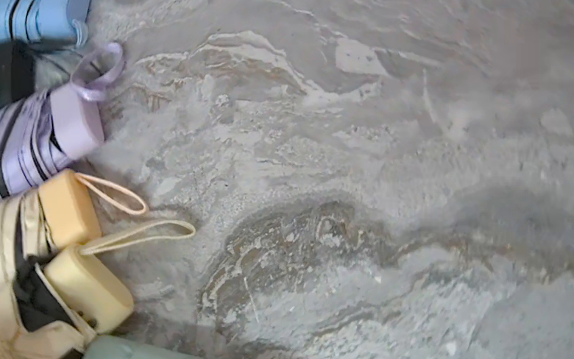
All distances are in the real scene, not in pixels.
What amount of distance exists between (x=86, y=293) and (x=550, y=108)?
274 mm

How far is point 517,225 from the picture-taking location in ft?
0.88

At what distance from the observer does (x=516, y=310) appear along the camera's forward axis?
259 millimetres

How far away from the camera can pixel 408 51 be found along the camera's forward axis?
1.012ft

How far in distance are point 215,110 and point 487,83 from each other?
164mm

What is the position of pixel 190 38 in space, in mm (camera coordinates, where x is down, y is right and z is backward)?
(-93, -71, -348)

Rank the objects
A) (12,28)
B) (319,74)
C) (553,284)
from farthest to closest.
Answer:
(12,28)
(319,74)
(553,284)

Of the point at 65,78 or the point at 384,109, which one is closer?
the point at 384,109

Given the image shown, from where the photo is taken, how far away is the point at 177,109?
336 mm

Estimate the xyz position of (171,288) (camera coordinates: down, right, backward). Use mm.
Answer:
(64, -75, -303)

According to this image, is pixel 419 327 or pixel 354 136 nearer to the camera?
pixel 419 327

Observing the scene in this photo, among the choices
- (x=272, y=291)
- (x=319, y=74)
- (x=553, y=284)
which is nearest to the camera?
(x=553, y=284)

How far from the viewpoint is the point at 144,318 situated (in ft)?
0.99

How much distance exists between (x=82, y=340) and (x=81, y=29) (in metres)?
0.21

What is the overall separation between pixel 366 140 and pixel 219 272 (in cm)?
11.5

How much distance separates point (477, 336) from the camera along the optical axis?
0.26 meters

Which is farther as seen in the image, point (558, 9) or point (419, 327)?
point (558, 9)

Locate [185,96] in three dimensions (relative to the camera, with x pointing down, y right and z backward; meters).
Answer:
(-0.054, -0.072, -0.337)

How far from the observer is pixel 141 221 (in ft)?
1.05

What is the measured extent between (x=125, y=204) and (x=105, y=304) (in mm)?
70

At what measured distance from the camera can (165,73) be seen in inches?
13.63

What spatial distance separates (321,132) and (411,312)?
0.11 meters

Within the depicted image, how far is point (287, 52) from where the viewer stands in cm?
32.7
